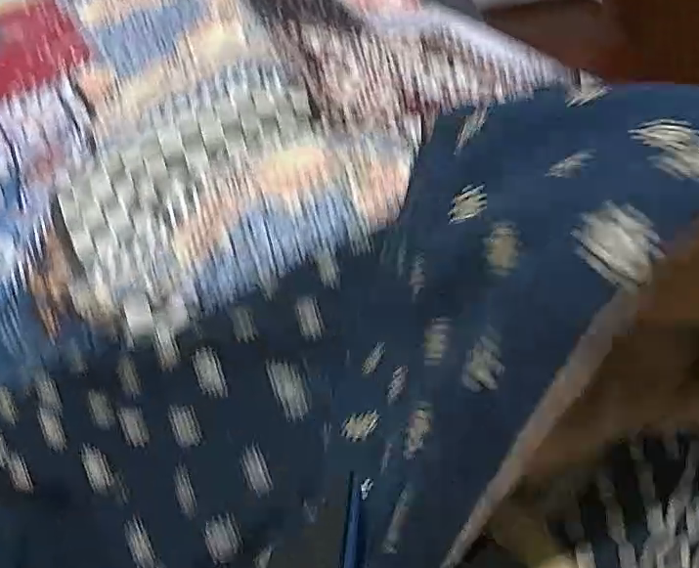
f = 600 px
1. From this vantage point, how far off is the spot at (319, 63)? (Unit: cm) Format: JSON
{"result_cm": 50.1}
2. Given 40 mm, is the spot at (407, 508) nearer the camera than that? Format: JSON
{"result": false}
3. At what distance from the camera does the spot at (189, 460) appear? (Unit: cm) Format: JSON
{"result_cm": 21.7}
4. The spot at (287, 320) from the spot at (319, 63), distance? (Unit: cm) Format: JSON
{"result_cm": 32.6}
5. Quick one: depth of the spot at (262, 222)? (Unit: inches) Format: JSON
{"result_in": 12.7}
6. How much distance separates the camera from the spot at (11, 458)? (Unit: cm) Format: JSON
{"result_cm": 21.6}
